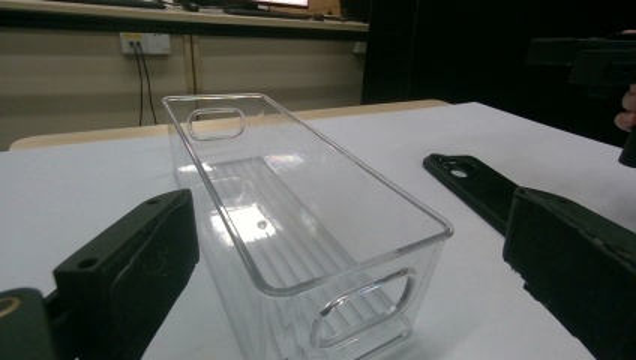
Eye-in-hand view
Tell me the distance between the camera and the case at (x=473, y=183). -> From the lens, the case at (x=473, y=183) is about 34 centimeters away.
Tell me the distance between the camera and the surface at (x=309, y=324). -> From the lens, the surface at (x=309, y=324) is about 13 centimeters away.
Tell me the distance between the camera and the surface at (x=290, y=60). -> From the lens, the surface at (x=290, y=60) is about 169 centimeters away.
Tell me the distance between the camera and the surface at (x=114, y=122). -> From the lens, the surface at (x=114, y=122) is about 135 centimeters away.
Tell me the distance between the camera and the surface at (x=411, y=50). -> From the lens, the surface at (x=411, y=50) is about 151 centimeters away.
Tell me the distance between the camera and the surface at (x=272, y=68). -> From the lens, the surface at (x=272, y=68) is about 165 centimeters away.
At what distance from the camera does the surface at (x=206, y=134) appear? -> The range from the camera to the surface at (x=206, y=134) is 33 centimeters.
